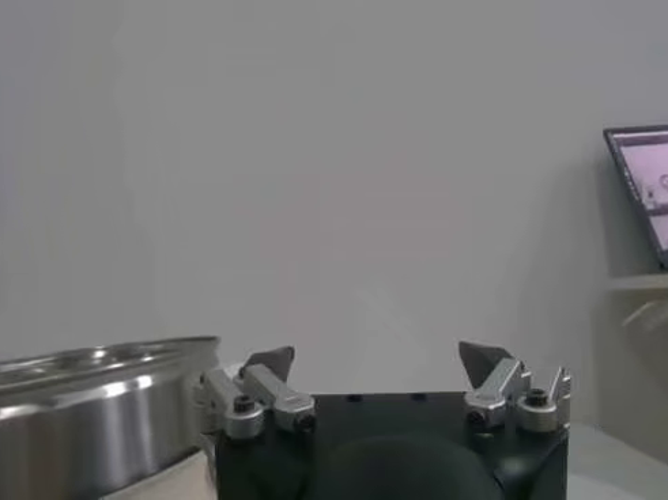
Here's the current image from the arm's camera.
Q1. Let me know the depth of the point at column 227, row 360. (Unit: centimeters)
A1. 68.3 cm.

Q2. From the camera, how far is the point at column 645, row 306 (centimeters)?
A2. 61.1 cm.

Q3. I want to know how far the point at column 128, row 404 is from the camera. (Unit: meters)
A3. 0.284 m.

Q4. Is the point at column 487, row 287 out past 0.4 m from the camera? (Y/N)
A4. Y.

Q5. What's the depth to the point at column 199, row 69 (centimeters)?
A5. 71.6 cm.

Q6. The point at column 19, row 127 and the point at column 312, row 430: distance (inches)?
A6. 29.7 in.

